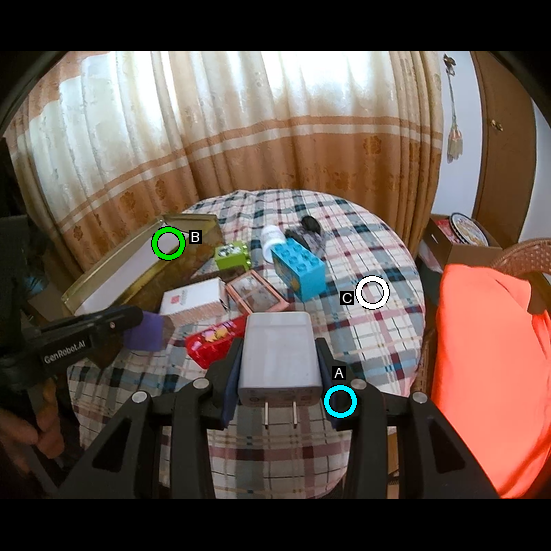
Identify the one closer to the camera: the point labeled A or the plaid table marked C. point labeled A
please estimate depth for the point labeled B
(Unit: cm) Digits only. 36.8
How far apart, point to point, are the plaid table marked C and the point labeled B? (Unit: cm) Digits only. 36.2
